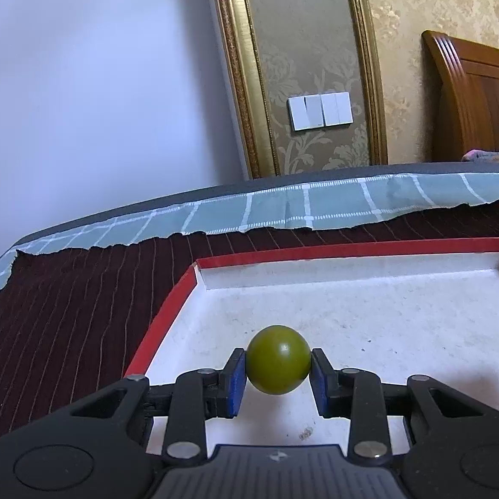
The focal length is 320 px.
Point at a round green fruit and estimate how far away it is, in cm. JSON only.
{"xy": [277, 354], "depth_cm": 13.6}
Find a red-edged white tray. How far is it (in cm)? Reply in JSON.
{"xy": [442, 310], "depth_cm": 23.4}
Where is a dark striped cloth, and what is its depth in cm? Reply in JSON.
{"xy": [71, 316], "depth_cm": 31.0}
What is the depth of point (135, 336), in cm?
26.9
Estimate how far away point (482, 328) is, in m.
0.209
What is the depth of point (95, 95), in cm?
65.3
